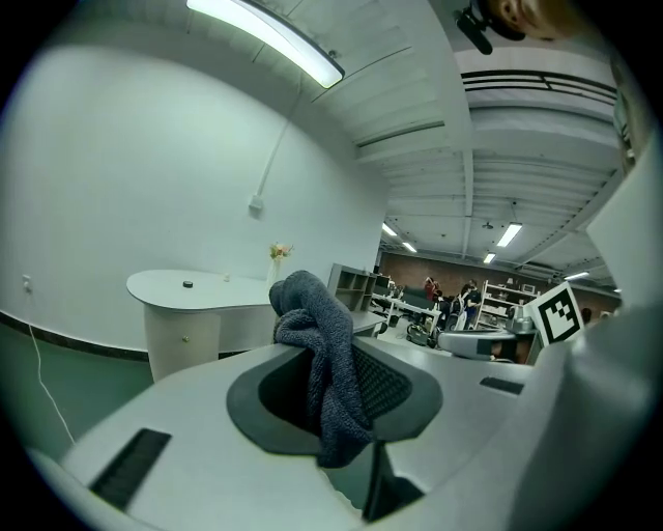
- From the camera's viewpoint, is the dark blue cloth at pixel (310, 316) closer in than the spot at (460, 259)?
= yes
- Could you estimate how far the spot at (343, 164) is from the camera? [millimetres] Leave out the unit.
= 1665
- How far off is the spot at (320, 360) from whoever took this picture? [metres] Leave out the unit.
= 0.092
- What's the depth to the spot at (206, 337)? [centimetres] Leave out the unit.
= 57.0
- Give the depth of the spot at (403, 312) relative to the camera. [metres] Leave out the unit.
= 4.496
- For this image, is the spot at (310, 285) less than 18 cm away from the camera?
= yes
